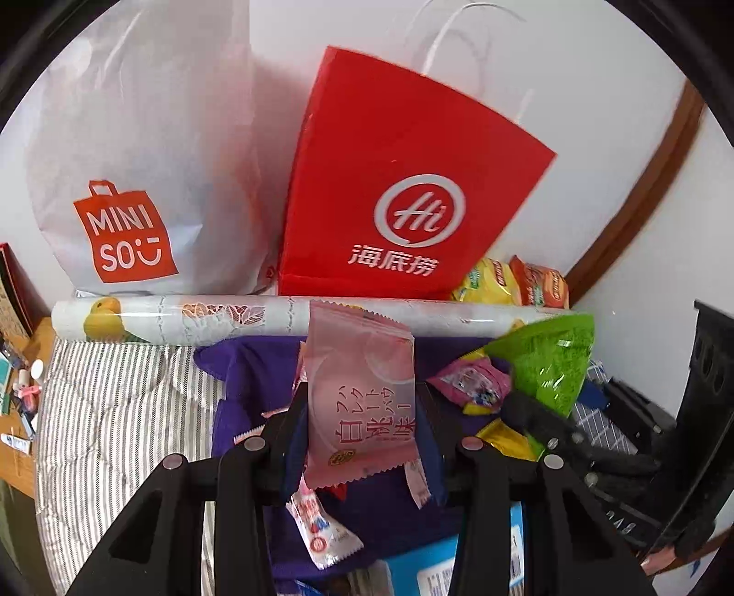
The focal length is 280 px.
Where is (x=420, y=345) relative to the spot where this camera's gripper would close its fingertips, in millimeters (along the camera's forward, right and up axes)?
(183, 66, 4)

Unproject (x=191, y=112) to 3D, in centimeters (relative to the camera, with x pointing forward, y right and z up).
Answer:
(10.8, -9.9, 12.0)

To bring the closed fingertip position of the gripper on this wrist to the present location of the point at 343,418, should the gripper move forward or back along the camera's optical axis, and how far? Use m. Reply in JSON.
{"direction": "back", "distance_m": 0.029}

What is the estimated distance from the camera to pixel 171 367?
0.235m

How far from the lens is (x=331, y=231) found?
245 mm

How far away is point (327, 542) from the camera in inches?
6.00

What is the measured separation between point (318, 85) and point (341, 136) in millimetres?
43

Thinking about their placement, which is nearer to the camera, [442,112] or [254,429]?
[442,112]

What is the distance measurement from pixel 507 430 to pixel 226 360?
299 mm

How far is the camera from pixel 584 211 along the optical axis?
423 mm

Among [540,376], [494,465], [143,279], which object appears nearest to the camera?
[494,465]

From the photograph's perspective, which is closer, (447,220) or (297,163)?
(297,163)

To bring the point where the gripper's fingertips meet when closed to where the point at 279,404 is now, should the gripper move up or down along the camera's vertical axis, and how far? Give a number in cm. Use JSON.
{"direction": "down", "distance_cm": 4.6}

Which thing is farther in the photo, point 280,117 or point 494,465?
point 280,117

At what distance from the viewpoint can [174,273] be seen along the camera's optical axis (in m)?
0.199

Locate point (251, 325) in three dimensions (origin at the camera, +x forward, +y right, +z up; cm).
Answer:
(23.6, -9.8, -0.6)

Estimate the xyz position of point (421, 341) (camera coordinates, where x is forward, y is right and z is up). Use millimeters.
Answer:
(312, 66, -26)

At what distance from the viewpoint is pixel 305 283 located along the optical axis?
11.67 inches

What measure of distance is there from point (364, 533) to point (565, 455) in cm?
18.4

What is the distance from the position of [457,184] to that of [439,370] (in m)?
0.208

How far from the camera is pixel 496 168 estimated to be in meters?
0.204

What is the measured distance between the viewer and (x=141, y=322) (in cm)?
19.7

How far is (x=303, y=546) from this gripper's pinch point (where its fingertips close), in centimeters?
15.2

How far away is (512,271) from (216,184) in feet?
1.703

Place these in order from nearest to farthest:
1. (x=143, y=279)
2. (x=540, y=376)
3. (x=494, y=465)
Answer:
(x=494, y=465)
(x=540, y=376)
(x=143, y=279)

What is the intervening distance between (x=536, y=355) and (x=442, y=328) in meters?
0.180

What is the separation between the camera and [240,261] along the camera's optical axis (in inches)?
9.79
